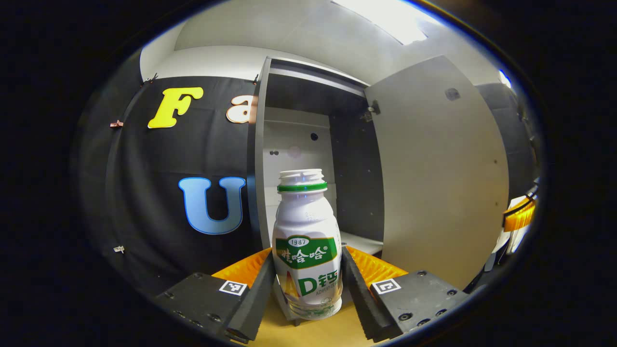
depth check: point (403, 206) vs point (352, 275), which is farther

Point (403, 206).

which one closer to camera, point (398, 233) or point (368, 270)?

Point (368, 270).

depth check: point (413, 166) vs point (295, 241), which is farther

Point (413, 166).

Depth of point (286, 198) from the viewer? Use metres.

0.109 m.

